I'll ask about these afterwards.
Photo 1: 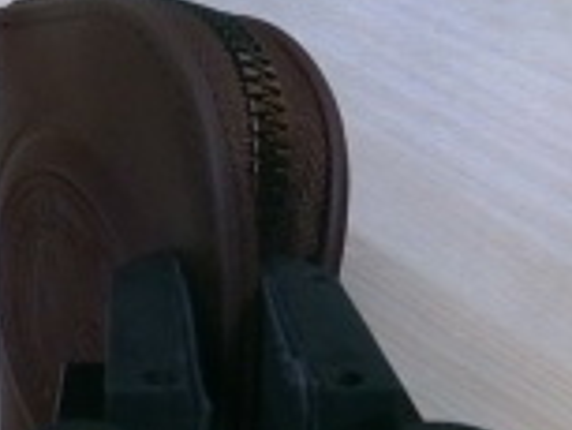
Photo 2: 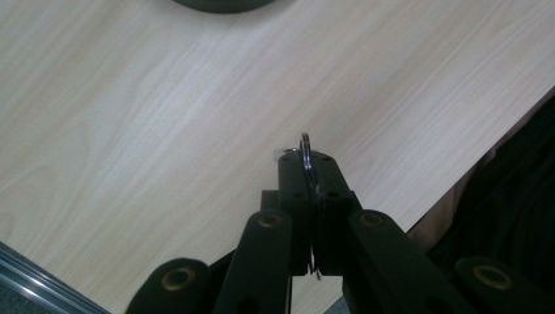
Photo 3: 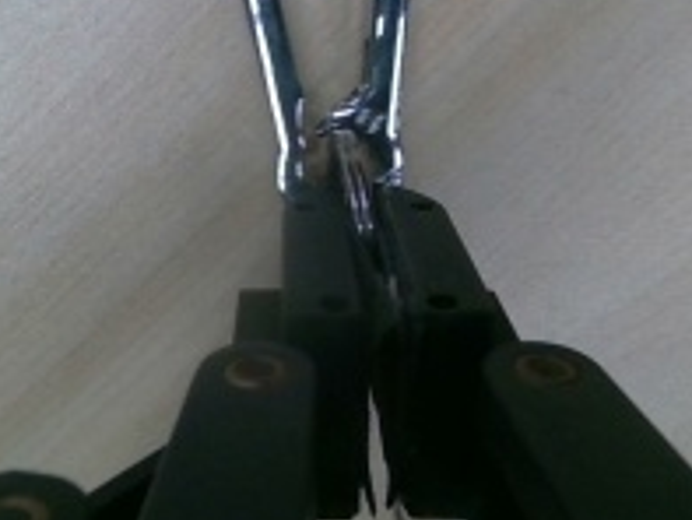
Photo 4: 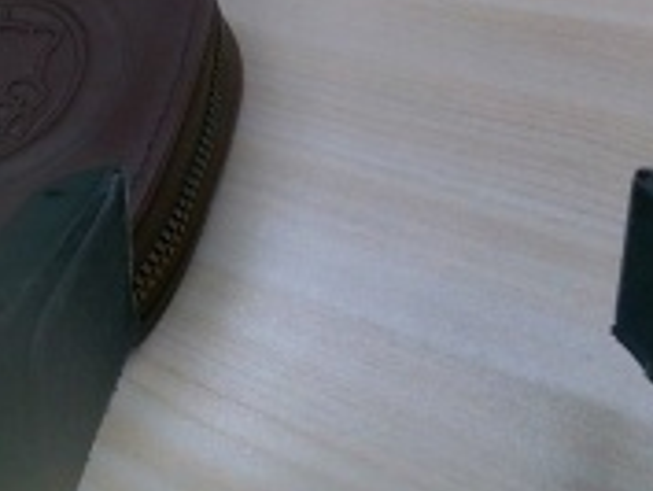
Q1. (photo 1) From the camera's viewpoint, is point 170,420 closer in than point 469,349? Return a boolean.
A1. True

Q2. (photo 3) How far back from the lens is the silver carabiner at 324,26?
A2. 0.108 m

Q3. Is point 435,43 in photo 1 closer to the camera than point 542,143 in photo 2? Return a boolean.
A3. True

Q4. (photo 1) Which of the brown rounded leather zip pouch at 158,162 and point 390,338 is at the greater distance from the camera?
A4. Point 390,338

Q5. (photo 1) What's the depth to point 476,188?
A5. 0.218 m

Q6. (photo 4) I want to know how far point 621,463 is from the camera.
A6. 0.134 m

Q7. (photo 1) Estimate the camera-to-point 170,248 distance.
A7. 0.115 m

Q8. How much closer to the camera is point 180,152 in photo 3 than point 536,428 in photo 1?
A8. 0.111 m

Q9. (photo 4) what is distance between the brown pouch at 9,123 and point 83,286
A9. 0.089 m

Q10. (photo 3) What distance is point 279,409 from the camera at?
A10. 0.068 m

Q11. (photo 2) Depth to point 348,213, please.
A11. 0.079 m

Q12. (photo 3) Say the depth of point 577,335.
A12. 0.128 m

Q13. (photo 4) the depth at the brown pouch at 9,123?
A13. 0.156 m

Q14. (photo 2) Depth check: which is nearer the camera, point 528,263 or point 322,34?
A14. Point 322,34

